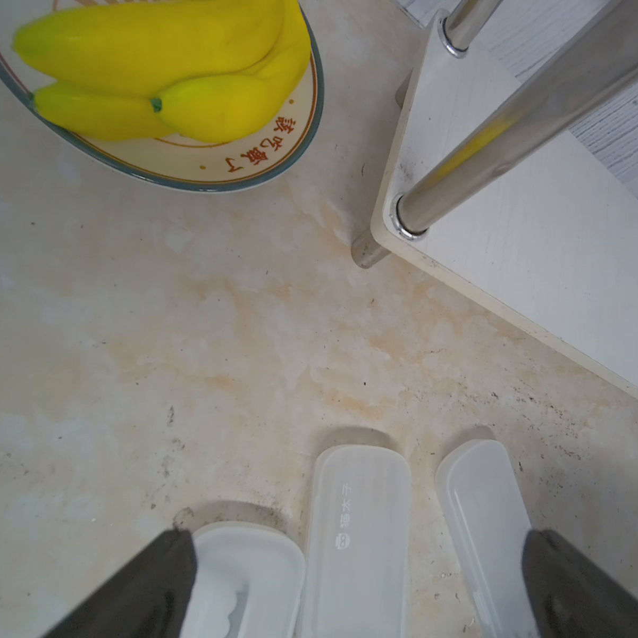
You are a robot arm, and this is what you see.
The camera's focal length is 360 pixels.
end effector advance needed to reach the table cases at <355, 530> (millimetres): 94
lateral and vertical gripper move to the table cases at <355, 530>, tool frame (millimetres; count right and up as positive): (5, -123)
